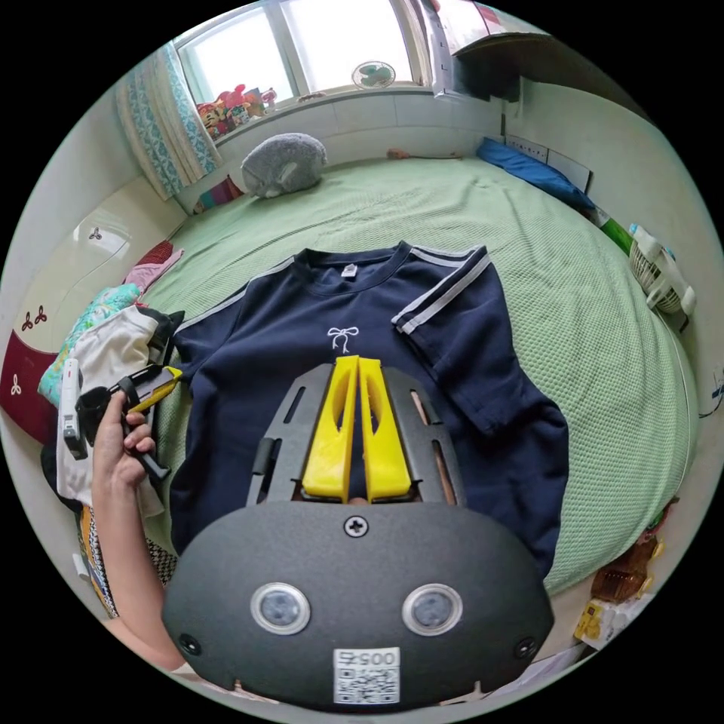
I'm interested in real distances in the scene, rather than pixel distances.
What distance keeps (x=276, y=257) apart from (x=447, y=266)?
0.36 metres

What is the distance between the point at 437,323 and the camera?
24.6cm

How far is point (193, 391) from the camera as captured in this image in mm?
269

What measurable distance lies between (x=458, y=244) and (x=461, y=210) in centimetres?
18.6

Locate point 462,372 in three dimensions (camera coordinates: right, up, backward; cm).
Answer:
(10.4, -0.6, -20.7)

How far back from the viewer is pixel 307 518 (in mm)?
46

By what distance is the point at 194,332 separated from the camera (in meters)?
0.34

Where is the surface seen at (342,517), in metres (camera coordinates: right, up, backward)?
(-0.006, -0.039, -0.046)

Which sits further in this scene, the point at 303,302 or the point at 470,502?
the point at 303,302

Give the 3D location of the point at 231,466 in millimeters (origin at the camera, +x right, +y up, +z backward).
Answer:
(-170, -128, -222)

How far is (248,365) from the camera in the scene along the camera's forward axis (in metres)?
0.28

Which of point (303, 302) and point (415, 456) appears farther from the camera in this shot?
point (303, 302)

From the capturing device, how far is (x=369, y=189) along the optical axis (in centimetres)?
56.8

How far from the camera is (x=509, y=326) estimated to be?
0.667 feet

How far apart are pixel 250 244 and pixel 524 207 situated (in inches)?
31.64

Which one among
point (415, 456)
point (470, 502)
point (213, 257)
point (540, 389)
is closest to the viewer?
point (415, 456)

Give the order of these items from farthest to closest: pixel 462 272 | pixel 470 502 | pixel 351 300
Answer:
pixel 351 300 > pixel 462 272 > pixel 470 502

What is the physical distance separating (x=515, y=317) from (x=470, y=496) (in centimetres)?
22.5

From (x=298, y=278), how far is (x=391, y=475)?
1.159 ft

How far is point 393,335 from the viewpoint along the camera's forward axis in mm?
260

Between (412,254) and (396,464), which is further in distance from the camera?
(412,254)

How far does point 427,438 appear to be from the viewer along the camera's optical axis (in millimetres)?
74

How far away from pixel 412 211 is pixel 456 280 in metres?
0.32
